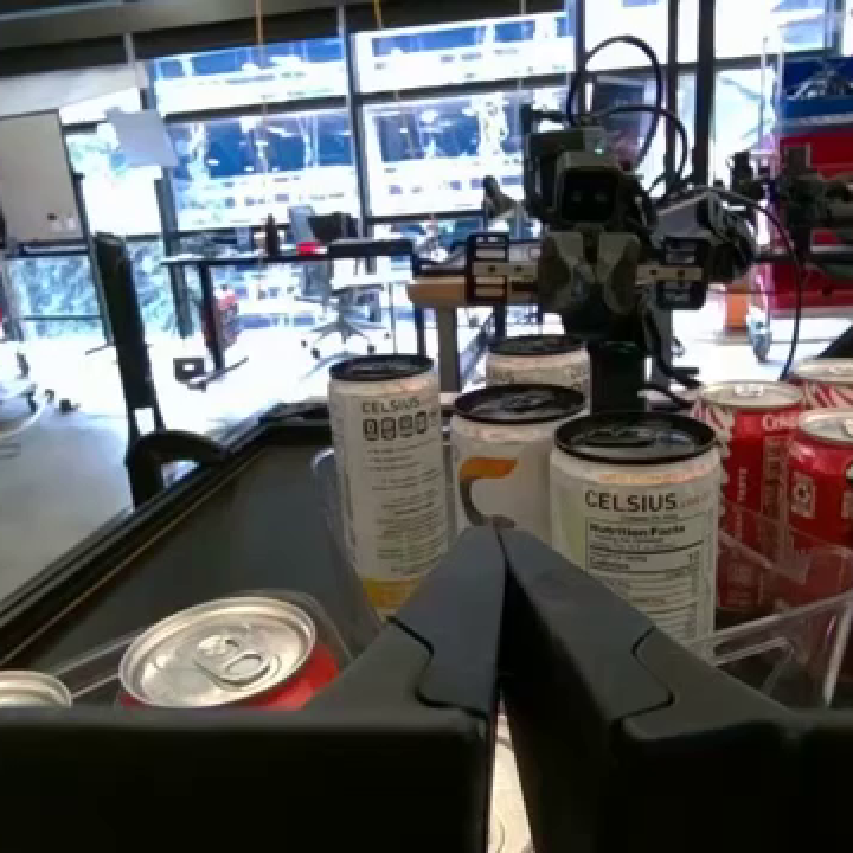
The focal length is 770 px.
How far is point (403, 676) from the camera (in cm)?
6.4
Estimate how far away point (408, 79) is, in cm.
409.3
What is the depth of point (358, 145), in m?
4.21
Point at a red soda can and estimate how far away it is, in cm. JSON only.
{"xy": [233, 652], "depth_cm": 24.3}
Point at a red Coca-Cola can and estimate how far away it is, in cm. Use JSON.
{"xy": [842, 382], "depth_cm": 43.0}
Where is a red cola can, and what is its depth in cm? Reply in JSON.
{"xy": [754, 411], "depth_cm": 40.2}
